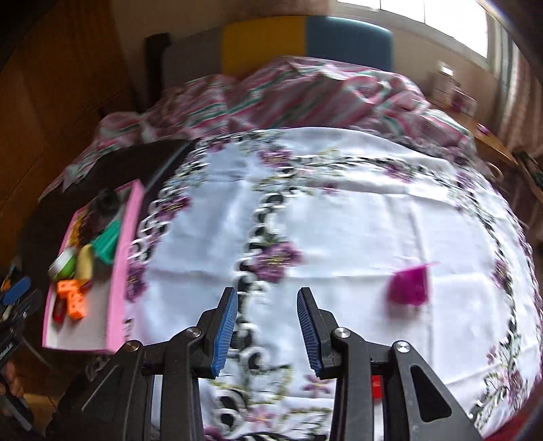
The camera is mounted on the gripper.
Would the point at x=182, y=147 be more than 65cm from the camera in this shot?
nope
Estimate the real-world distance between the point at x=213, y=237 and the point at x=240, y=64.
86.5cm
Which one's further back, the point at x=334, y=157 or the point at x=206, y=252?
the point at x=334, y=157
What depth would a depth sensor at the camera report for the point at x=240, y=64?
68.1cm
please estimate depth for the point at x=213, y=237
27.1cm
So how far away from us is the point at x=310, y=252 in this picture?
24.7cm
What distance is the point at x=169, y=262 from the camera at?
25.0cm
